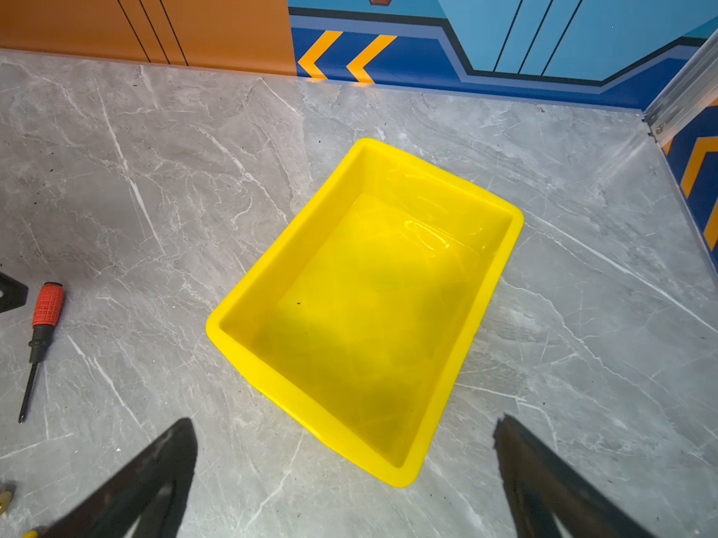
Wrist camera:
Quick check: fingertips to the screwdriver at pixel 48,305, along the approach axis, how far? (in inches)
7.6 inches.
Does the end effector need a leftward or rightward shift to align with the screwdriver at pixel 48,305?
Left.
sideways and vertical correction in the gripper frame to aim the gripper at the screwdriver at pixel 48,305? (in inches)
Left: 11.6 inches / down: 3.4 inches.
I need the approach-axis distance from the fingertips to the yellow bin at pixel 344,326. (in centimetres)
18.2 centimetres.
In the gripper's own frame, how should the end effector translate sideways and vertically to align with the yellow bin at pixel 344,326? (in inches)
Right: 0.1 inches / down: 4.1 inches.
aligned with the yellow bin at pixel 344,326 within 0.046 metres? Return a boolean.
False
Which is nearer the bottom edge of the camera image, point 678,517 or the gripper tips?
Point 678,517.
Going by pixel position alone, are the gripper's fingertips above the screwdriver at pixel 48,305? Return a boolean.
False.
